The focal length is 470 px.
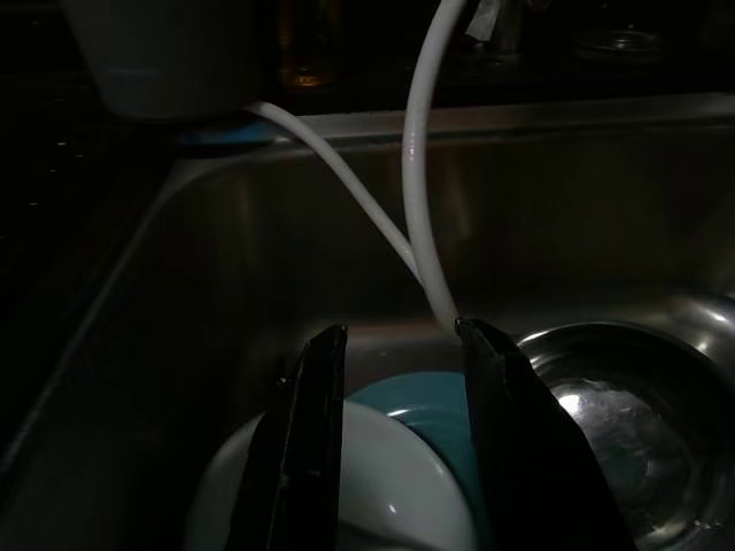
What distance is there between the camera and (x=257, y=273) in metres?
0.332

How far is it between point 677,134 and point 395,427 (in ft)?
0.962

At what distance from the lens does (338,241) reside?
1.134ft

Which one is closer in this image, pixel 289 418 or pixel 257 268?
pixel 289 418

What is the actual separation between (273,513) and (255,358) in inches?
11.98

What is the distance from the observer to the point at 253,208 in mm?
317

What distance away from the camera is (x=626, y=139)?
1.115 ft

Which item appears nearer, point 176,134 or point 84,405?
point 84,405

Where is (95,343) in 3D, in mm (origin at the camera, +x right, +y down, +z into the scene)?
(-113, 33, 191)

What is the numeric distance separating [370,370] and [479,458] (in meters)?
0.289

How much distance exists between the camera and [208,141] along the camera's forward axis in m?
0.314

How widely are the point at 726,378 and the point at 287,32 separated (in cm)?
36.8

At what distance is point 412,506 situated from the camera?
23.4cm

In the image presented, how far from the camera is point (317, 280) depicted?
0.358 m

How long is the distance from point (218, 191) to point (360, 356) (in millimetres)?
168

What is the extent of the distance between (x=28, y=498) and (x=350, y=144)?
0.258 m

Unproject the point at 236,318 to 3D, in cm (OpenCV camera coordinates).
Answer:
(-9.4, 3.8, 32.9)

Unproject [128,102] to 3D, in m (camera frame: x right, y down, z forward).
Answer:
(-0.149, -0.100, 0.286)

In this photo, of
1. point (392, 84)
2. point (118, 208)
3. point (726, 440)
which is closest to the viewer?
point (118, 208)

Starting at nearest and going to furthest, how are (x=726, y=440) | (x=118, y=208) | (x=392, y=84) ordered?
(x=118, y=208) → (x=726, y=440) → (x=392, y=84)

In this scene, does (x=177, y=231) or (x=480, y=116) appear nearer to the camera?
(x=177, y=231)

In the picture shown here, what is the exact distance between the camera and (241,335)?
339 mm

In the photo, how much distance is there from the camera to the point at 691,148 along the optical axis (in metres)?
0.343
